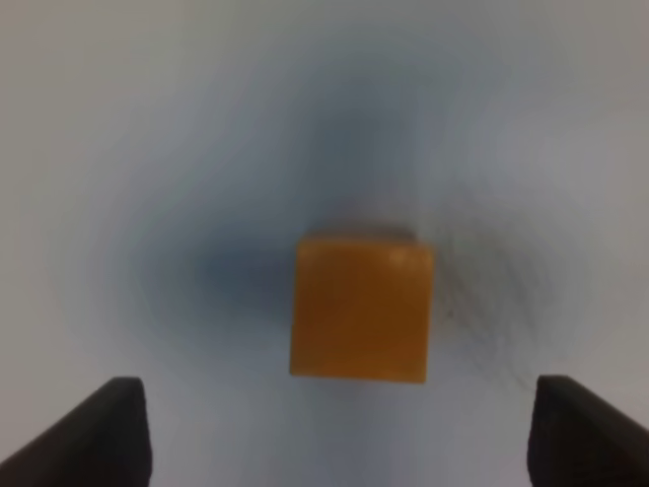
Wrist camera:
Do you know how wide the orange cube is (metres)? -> 0.043
